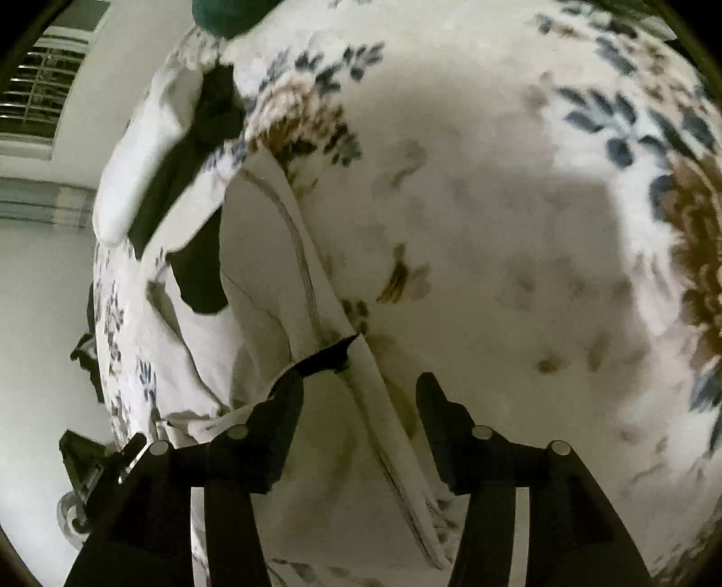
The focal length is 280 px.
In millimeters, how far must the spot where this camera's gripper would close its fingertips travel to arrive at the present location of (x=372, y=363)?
33

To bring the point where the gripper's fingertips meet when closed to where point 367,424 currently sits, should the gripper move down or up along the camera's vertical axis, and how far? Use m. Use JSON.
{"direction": "down", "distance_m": 0.038}

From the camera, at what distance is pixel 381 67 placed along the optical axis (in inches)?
7.09

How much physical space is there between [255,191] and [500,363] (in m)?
0.211

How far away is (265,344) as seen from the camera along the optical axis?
20.3 cm

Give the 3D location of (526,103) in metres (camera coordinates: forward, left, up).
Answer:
(0.129, -0.114, 0.137)

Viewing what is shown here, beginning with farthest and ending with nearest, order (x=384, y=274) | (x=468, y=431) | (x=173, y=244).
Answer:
(x=173, y=244) > (x=384, y=274) > (x=468, y=431)

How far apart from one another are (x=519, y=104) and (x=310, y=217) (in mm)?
179

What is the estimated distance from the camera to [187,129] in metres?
0.225

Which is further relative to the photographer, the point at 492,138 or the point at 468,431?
the point at 492,138

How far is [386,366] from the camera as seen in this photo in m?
0.170

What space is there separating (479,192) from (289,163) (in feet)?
0.536

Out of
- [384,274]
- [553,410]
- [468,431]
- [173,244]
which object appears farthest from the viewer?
[173,244]

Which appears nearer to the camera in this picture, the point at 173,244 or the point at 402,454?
the point at 402,454

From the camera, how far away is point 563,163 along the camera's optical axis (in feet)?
0.399

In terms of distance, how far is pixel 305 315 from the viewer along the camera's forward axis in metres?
0.182

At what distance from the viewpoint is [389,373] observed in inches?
6.63

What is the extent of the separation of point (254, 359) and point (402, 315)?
0.122 metres

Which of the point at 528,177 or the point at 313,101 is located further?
the point at 313,101

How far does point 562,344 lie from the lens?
0.406ft

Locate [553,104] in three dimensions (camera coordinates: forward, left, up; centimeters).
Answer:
(11.9, -13.3, 13.6)

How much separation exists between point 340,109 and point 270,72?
16.5 cm

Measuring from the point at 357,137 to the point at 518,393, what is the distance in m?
0.208

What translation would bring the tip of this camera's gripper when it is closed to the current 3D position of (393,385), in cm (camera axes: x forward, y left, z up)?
(3.7, -1.9, -1.5)

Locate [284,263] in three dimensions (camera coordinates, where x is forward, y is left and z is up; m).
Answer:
(0.189, 0.053, 0.028)

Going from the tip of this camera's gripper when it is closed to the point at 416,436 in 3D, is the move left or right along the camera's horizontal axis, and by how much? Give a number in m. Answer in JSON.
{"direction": "right", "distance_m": 0.033}

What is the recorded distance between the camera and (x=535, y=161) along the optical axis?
0.429 ft
